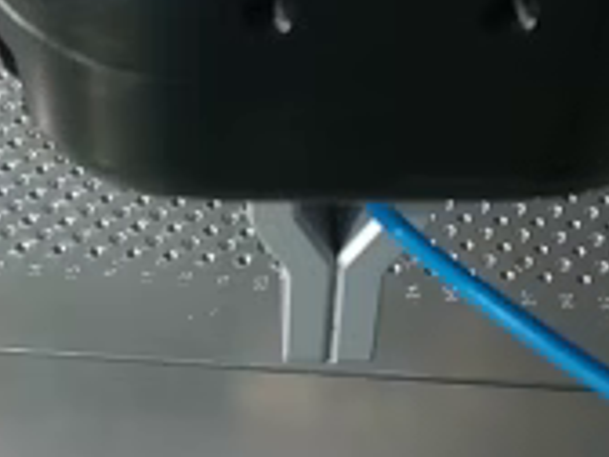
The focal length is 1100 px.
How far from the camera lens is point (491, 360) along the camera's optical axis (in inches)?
21.68

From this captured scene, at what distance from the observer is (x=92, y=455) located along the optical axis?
0.50 m

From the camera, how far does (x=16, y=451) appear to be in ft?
1.63

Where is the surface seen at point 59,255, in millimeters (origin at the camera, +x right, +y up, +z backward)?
(-131, -14, -581)

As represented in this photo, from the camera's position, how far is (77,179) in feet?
2.04

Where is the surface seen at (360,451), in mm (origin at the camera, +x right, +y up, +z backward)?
(26, -104, -510)

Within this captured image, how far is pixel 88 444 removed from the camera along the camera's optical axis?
503mm

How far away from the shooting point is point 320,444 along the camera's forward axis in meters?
0.51

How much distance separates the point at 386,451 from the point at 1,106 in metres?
0.32

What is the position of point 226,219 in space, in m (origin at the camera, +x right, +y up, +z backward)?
(-0.043, 0.005, -0.608)

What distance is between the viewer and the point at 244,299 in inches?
22.37

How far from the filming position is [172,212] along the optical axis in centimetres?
60.8

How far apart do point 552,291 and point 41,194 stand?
0.28 m

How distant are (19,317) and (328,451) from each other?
17.1 centimetres

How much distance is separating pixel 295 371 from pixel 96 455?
10.5 cm

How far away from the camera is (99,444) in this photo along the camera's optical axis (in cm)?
50.3
